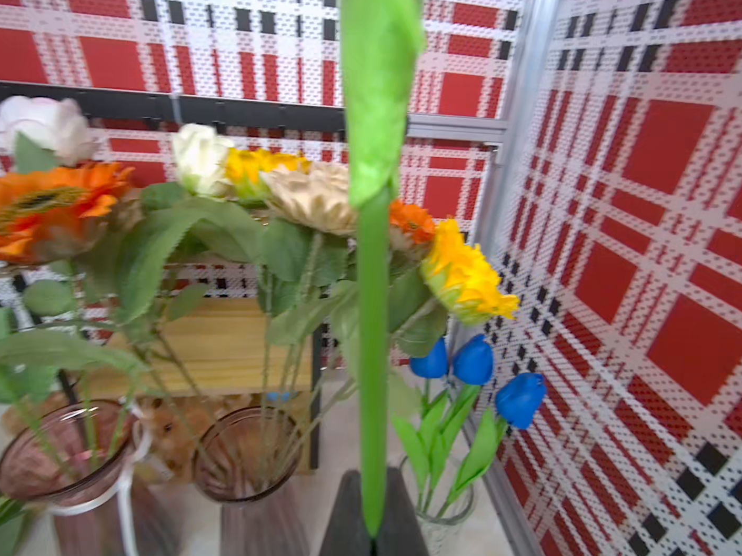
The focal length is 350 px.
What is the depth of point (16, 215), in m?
0.184
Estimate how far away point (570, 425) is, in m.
0.467
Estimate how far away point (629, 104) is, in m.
0.377
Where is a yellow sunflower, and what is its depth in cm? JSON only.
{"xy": [461, 278], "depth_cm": 21.9}
